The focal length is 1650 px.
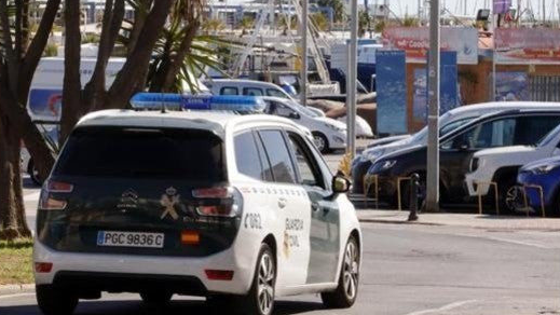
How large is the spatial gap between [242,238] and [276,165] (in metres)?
1.29

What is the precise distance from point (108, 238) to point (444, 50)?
3987 cm

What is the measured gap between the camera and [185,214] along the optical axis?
42.6 ft

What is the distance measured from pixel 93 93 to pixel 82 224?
21.1ft

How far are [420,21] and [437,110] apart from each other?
47762 millimetres

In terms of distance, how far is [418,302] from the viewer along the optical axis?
16.5 metres

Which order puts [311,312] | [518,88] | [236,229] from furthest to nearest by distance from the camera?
[518,88] > [311,312] > [236,229]

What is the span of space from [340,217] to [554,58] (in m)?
38.8

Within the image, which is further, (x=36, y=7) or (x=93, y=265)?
(x=36, y=7)

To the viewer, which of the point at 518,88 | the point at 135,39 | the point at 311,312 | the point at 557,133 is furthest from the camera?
the point at 518,88

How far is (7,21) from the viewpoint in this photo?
19.9 meters

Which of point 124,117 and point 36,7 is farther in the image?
point 36,7

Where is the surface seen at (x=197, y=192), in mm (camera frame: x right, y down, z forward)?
(-646, 276, 13000)

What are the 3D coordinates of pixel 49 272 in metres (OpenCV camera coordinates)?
(-1.84, 0.92, 13.19)

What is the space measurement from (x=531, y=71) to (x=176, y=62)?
33232 mm

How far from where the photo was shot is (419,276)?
19972mm

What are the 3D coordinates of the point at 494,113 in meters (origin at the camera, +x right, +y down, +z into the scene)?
(4.21, -0.86, 32.27)

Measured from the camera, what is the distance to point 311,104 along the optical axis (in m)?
63.8

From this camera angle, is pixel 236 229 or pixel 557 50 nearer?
pixel 236 229

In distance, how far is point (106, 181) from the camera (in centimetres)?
1318

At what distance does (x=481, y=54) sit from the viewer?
54.2 meters

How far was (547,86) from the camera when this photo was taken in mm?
52877

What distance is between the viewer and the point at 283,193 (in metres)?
14.0
